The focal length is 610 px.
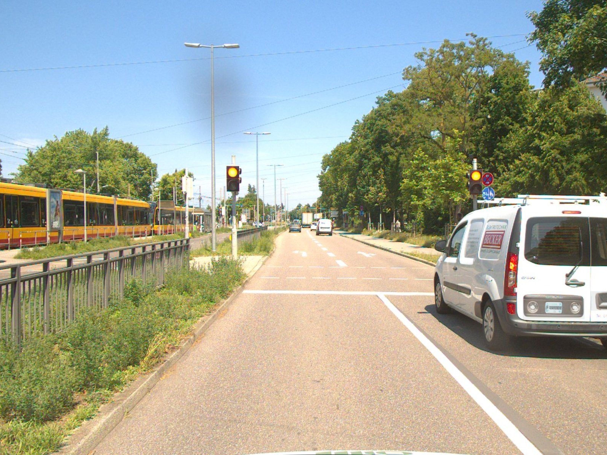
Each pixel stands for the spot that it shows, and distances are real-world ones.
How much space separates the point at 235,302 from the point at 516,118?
42.0 metres

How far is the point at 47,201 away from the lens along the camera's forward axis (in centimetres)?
2961

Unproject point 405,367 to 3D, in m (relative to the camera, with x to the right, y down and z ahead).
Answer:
(1.09, 1.42, 6.48)

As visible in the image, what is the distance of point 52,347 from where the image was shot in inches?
223

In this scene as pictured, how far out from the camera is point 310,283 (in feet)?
50.0

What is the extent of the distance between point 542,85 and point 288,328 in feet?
50.4

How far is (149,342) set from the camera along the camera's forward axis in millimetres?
6321

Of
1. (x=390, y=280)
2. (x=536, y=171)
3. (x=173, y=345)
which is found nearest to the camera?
(x=173, y=345)

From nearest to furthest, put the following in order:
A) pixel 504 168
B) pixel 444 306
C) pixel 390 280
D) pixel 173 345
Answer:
pixel 173 345 → pixel 444 306 → pixel 390 280 → pixel 504 168

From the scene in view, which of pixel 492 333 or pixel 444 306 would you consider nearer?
pixel 492 333

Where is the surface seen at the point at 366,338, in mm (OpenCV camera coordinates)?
(842, 1420, 8200)

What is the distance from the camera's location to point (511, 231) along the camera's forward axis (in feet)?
23.8

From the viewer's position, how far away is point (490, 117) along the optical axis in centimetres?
4967

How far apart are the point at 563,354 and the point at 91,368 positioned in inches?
208

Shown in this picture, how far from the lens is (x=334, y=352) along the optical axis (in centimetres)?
725

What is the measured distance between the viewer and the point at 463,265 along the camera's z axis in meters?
8.88

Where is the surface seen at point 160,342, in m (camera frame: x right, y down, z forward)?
(-1.42, 1.09, 6.16)

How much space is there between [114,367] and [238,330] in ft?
11.5

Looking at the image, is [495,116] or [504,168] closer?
[504,168]

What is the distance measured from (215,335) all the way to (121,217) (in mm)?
43998

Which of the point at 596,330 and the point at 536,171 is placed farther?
the point at 536,171

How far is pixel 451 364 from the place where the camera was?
22.0 feet

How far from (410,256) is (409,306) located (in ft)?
50.2
